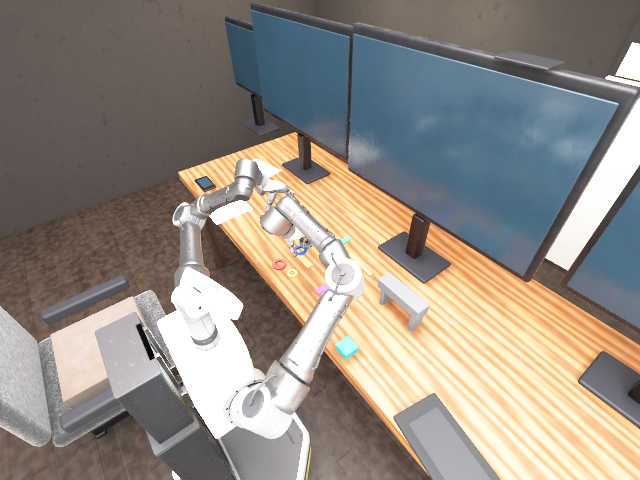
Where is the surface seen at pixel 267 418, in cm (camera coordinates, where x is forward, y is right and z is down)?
(78.7, -11.9, 40.5)

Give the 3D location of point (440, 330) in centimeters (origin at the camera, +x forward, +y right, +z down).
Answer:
(127.7, 44.4, 33.3)

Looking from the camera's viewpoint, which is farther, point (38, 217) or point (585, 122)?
point (38, 217)

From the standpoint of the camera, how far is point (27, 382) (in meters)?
1.265

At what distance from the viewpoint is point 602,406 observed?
1.067 m

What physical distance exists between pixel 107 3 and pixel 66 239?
1.829 meters

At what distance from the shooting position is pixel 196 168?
7.133 feet

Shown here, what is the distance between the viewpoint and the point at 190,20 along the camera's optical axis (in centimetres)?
287.5

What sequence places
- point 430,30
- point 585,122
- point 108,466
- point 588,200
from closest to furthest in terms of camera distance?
1. point 585,122
2. point 108,466
3. point 588,200
4. point 430,30

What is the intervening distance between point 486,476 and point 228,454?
3.294ft

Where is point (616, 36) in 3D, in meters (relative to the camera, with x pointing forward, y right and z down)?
(1.774, 1.517, -1.041)

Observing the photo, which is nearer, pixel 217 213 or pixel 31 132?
pixel 217 213

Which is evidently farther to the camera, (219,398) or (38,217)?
(38,217)

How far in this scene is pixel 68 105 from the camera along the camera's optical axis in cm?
268.8

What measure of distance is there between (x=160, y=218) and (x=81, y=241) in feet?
2.043

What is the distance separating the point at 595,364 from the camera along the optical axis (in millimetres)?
1146

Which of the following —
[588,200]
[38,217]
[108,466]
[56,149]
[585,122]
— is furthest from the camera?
[38,217]

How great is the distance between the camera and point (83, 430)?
129.3cm

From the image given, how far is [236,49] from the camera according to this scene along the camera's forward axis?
232.5 cm

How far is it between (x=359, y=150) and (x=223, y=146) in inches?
100.03

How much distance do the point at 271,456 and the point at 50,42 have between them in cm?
301.6

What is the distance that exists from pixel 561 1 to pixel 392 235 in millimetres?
1621

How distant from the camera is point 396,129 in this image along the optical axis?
50.26 inches
